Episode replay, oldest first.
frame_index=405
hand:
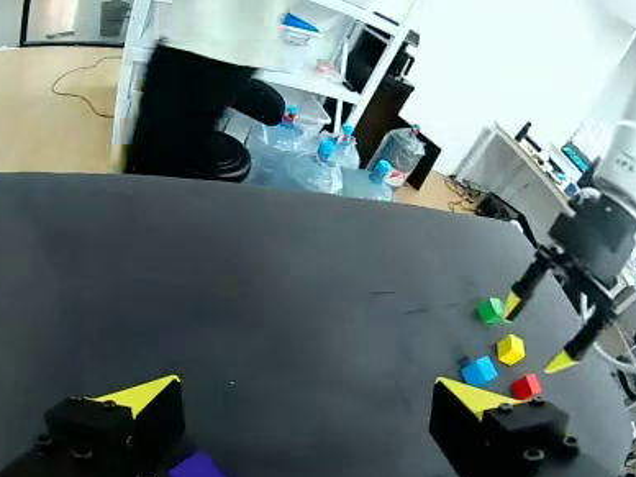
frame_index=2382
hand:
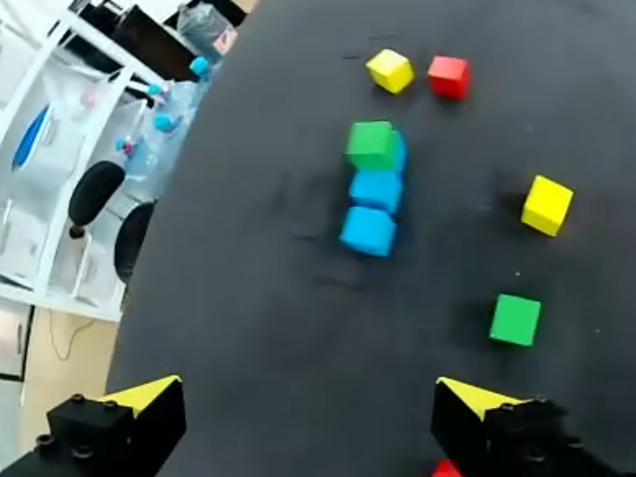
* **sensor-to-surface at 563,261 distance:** 22 cm
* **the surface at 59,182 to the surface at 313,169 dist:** 139 cm
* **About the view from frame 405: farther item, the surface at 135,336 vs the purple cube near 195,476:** The surface at 135,336
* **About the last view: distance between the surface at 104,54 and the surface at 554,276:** 190 cm
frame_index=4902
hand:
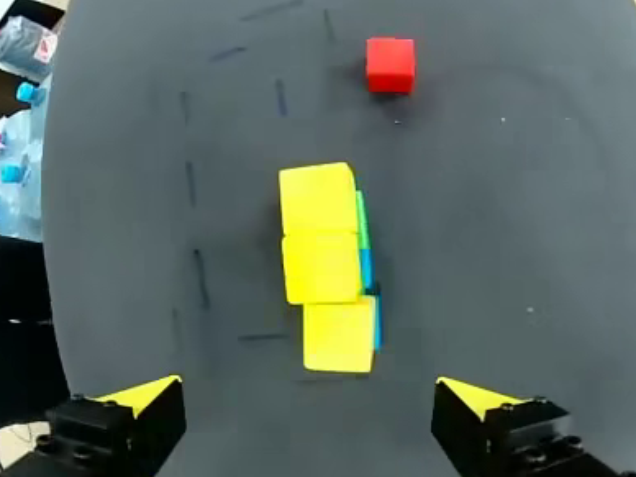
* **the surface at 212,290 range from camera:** 26 cm
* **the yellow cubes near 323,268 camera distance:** 15 cm
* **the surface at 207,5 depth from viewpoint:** 26 cm
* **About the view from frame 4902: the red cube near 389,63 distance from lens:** 20 cm
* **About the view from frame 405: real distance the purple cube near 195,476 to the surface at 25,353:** 17 cm
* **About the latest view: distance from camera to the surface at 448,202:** 22 cm
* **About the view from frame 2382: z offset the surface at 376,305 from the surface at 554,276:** 6 cm
